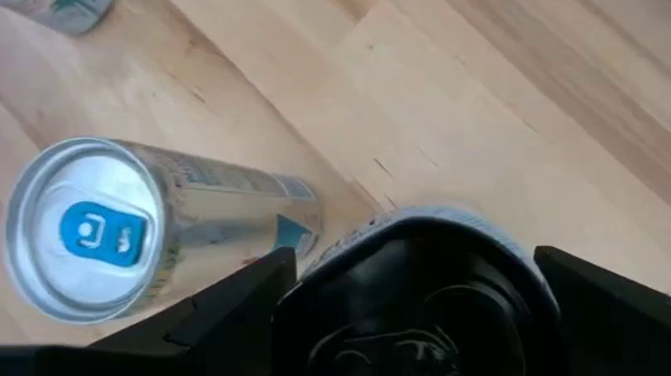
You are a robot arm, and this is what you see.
For the fingers to point right at the can near 139,220, the wrist-cam view says move up.
To reach the can near 139,220, the hand has to go left.
The can near 139,220 lies at roughly 11 centimeters from the camera.
